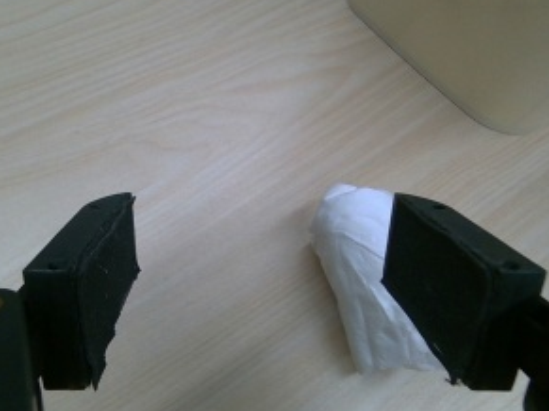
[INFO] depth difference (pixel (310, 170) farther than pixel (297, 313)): 3.3 cm
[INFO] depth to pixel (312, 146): 20.5 cm
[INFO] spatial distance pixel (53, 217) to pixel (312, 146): 12.4 cm
